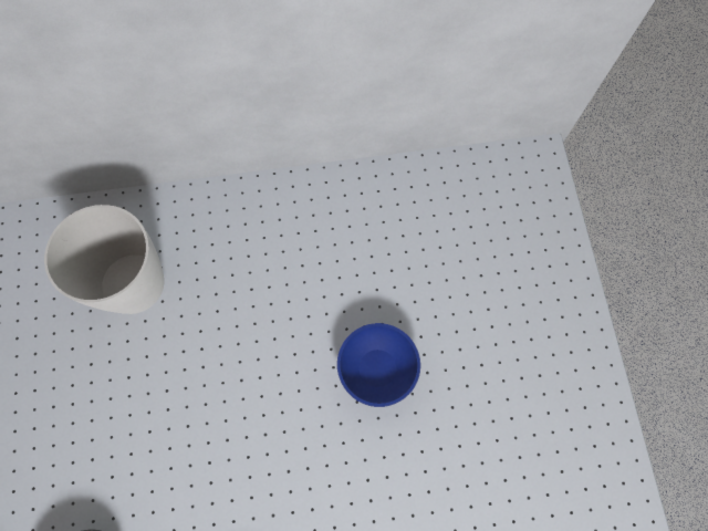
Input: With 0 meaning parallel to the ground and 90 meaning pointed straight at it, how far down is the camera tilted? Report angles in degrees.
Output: 72°.
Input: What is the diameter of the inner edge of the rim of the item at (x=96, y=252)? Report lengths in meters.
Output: 0.092 metres.
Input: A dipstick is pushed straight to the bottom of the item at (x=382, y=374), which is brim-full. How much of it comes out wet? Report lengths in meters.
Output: 0.027 metres.
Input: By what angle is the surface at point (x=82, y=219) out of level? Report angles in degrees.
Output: 86°.
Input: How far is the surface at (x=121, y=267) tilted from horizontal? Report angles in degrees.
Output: 1°.
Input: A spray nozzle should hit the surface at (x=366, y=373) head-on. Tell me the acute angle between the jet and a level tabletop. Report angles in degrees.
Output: 89°.
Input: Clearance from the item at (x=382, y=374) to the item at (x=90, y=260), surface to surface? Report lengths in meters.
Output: 0.197 metres.
